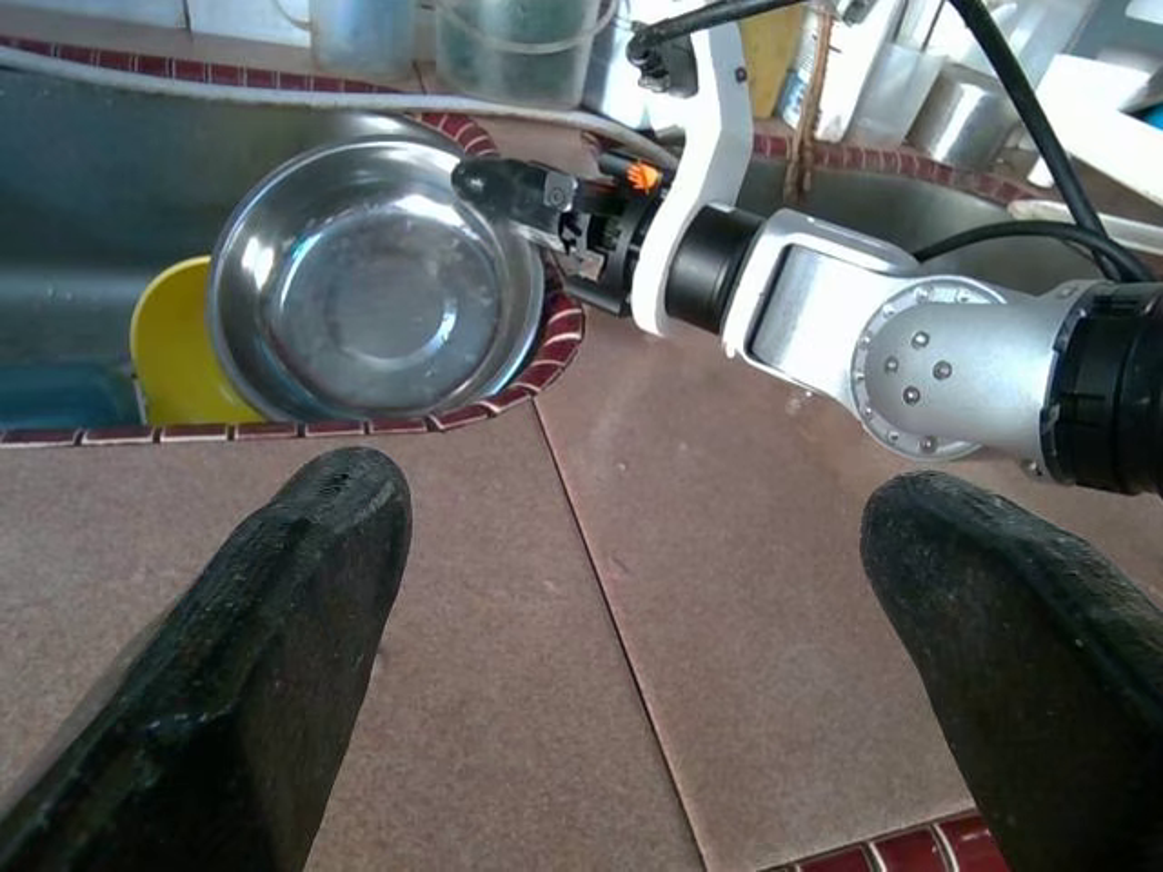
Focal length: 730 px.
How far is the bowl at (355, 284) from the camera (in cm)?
32.0
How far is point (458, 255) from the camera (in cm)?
33.4
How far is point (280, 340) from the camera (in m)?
0.33
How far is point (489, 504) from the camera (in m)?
0.22
